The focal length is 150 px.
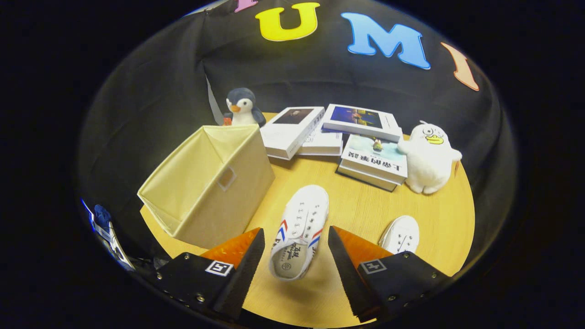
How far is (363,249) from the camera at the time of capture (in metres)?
0.089

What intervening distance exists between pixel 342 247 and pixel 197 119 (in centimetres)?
117.3

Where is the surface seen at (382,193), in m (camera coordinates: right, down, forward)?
(0.211, 0.067, 0.326)

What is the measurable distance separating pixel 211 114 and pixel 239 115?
2.437 ft

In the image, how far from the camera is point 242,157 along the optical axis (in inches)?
9.81

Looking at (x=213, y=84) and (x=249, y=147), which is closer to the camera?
(x=249, y=147)

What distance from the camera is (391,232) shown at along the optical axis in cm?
22.2

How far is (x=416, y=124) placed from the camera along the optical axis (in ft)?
1.575

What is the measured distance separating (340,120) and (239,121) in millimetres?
334

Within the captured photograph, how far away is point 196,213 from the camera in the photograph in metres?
0.167

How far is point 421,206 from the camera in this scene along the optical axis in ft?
0.911

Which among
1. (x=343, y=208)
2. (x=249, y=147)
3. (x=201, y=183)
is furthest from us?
(x=201, y=183)

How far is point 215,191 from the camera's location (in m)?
0.202

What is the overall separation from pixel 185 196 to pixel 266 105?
0.687 metres

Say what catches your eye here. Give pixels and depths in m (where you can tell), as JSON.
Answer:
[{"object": "white shoe", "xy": [299, 231]}, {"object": "round worktop", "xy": [365, 206], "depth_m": 0.312}, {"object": "beige storage box", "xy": [208, 183]}]

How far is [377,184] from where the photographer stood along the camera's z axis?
342 millimetres

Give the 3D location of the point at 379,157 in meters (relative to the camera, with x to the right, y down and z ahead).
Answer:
(0.196, -0.034, 0.320)

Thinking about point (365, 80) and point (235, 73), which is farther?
point (235, 73)
